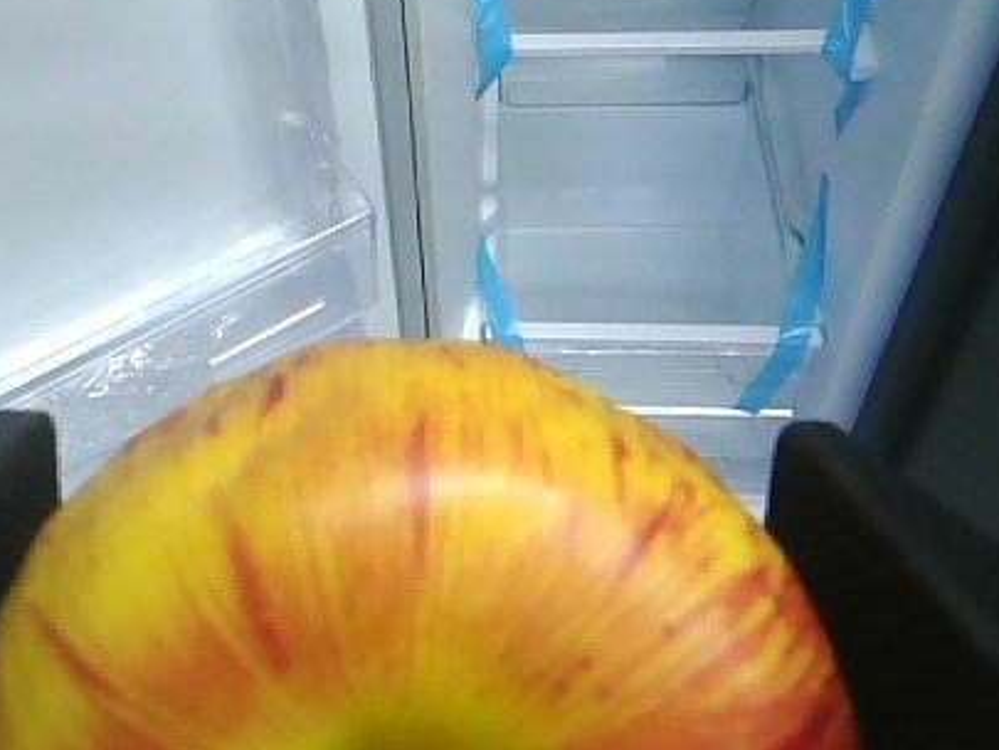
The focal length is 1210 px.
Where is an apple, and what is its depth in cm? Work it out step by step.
Pixel: (413, 613)
Opposite edges: (13, 584), (800, 584)
Apparent span = 800 - 13 = 787 px
Real span ~ 6.1 cm
Depth = focal length * real span / apparent span = 1210 * 6.1 / 787 = 9.4 cm
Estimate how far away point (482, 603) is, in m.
0.086
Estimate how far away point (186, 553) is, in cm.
8.8
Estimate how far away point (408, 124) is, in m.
0.734
